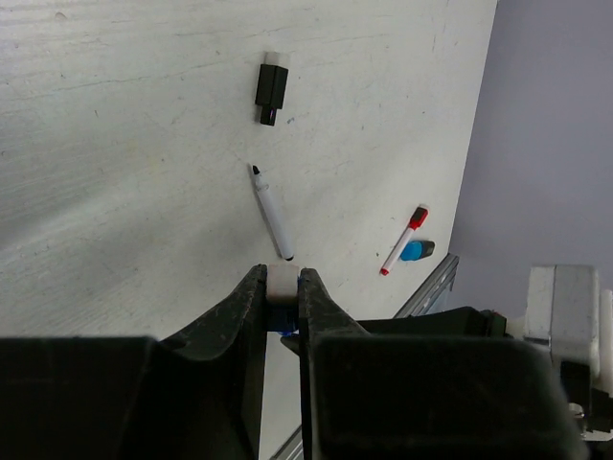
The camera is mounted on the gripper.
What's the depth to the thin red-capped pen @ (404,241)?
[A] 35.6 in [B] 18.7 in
[B] 18.7 in
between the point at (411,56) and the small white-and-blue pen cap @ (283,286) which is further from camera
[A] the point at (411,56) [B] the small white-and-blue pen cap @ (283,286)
[A] the point at (411,56)
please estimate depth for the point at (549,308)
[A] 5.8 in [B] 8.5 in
[A] 5.8 in
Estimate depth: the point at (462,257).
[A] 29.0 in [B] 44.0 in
[A] 29.0 in
